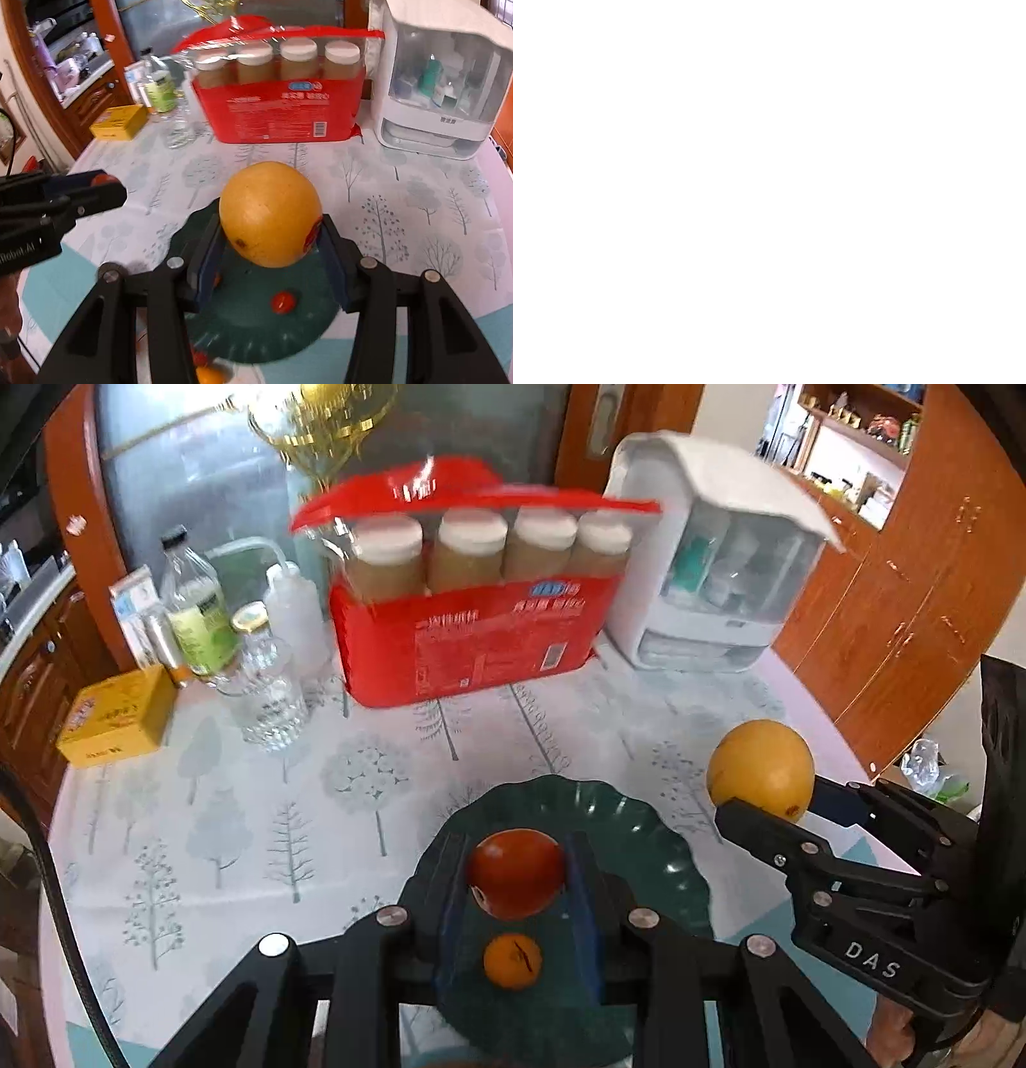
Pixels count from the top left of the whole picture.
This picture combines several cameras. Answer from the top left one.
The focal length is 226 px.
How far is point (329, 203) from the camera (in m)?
0.339
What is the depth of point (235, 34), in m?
0.306
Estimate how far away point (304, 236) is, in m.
0.095
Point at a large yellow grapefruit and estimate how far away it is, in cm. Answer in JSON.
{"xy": [270, 212], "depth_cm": 9.2}
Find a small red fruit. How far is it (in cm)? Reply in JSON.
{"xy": [283, 301], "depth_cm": 22.4}
